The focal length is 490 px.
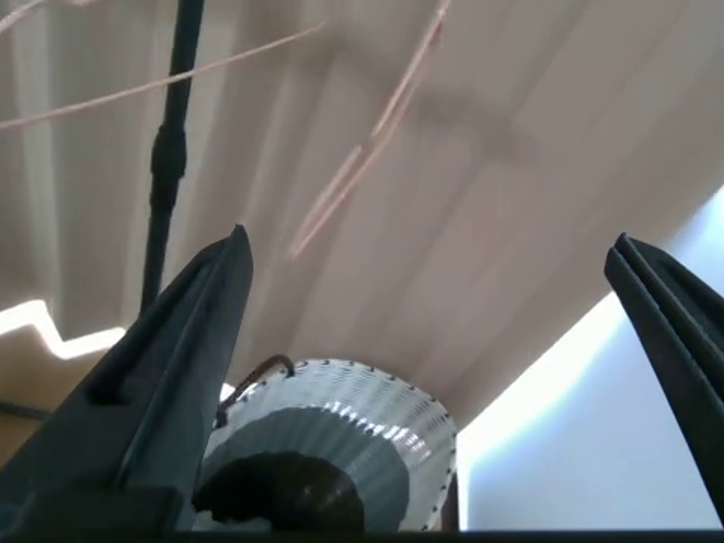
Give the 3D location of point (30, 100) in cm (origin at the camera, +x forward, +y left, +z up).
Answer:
(75.7, 49.0, 25.5)

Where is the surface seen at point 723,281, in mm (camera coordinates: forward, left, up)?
(678, -536, -14)

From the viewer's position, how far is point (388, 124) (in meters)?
0.753

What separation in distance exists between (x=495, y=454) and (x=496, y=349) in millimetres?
230

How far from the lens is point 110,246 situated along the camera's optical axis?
0.977 meters

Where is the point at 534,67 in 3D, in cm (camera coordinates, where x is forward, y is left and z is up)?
(67.6, -24.7, 29.1)

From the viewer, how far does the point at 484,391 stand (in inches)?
42.85

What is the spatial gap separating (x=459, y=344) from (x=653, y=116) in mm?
623

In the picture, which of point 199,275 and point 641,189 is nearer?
point 199,275

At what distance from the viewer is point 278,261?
98.0cm

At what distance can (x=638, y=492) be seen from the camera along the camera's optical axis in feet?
2.227

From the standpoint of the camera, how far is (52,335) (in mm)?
1089

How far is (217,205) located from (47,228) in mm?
343

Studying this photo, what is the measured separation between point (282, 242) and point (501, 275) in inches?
17.34

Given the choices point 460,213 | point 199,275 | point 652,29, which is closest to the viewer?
point 199,275

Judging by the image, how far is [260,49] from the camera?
2.159 feet

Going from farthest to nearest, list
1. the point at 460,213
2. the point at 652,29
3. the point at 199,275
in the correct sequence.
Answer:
the point at 460,213 → the point at 652,29 → the point at 199,275

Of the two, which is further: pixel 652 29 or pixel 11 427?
pixel 11 427

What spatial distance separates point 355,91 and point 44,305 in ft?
2.815

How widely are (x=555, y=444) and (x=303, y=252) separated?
59.4cm

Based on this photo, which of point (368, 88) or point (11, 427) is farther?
point (11, 427)

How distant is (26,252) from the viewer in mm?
998

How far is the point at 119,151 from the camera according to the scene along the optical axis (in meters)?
0.814
